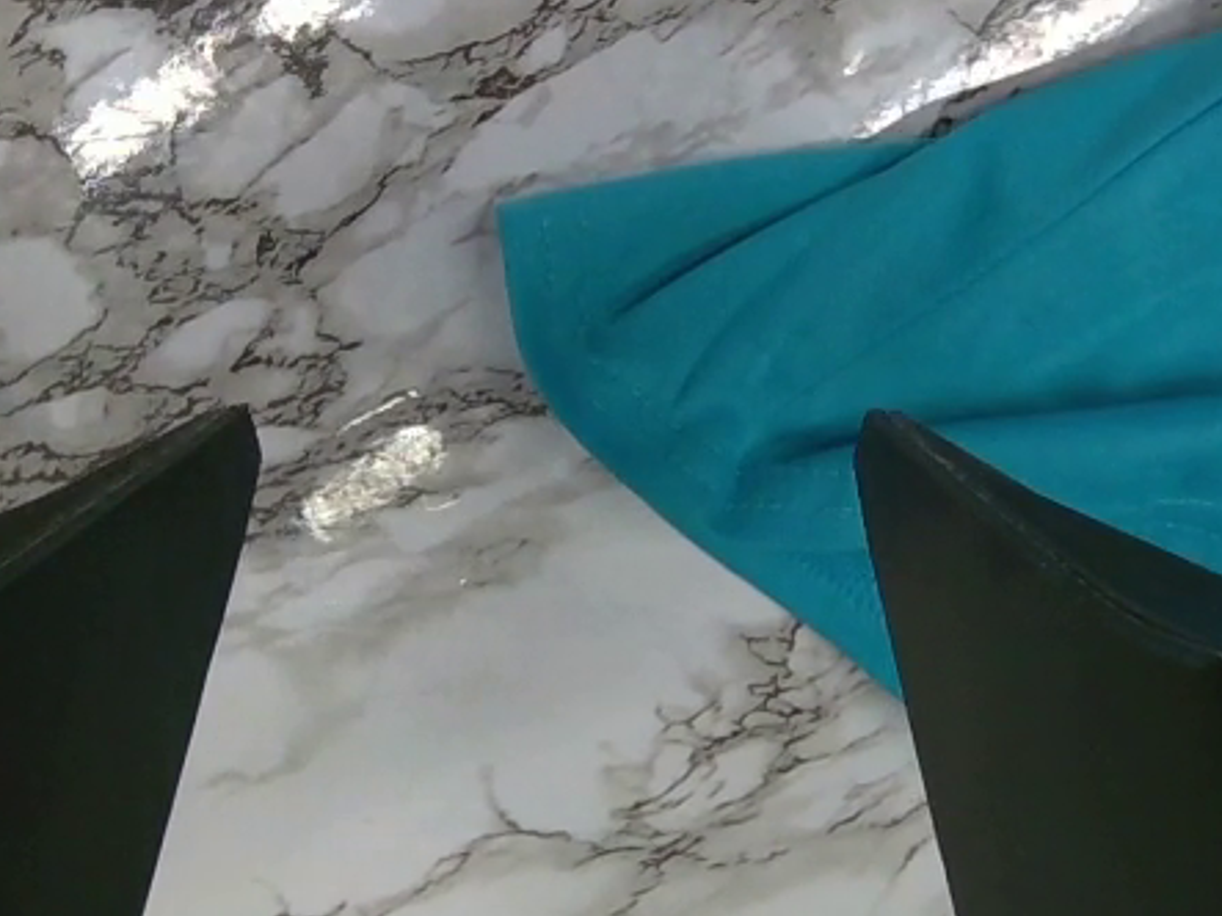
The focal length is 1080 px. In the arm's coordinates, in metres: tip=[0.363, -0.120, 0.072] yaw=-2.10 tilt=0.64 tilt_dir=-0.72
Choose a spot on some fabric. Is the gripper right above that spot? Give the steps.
Fabric: pixel (1173, 285)
Spot straight below the gripper: (527, 336)
Offset right in the picture: about 0.116 m
Offset up in the picture: about 0.009 m
Picture right, in the arm's axes = (cos(yaw), sin(yaw)) = (cos(-2.10), sin(-2.10)) = (-0.505, -0.863)
Picture up, in the arm's axes = (-sin(yaw), cos(yaw)) = (0.863, -0.505)
Move = offset right * picture right + offset up * picture up = 0.116 * (-0.505, -0.863) + 0.009 * (0.863, -0.505) = (-0.051, -0.105) m
Goal = tip + move = (0.363, -0.120) + (-0.051, -0.105) = (0.312, -0.225) m
Distance to move = sqrt((-0.051)^2 + (-0.105)^2) = 0.117 m
Lined up (within 0.02 m)? 0.117 >= 0.02, so no
